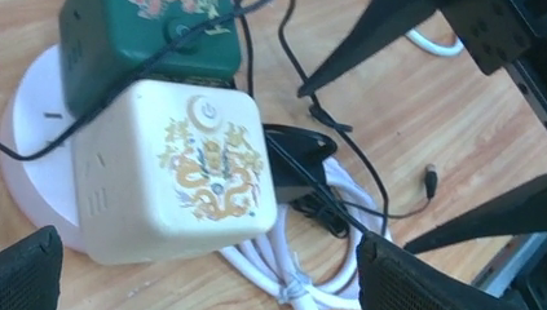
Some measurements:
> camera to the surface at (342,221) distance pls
330 mm.
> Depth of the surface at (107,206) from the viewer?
194 mm.
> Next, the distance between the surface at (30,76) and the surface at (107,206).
74 mm.
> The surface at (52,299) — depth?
136 mm.
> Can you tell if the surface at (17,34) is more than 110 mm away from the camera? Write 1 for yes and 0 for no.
1
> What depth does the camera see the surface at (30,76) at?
226 mm.
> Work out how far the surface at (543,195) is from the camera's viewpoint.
212 mm.
